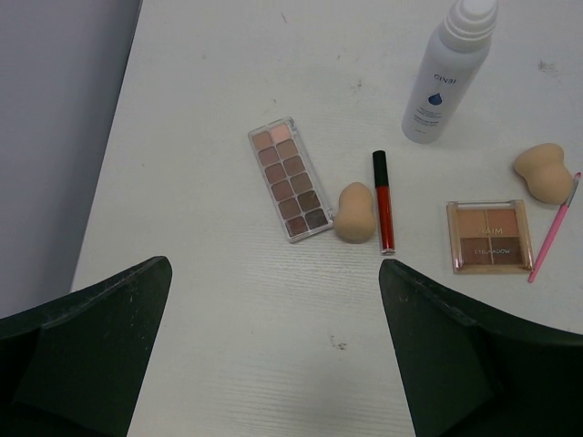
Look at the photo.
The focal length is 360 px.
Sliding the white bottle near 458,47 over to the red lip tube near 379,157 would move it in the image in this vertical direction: down.
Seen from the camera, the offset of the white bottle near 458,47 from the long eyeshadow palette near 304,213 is 10 cm to the right, 11 cm up and 12 cm back.
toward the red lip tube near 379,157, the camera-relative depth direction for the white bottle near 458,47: farther
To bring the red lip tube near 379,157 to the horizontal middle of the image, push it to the left.
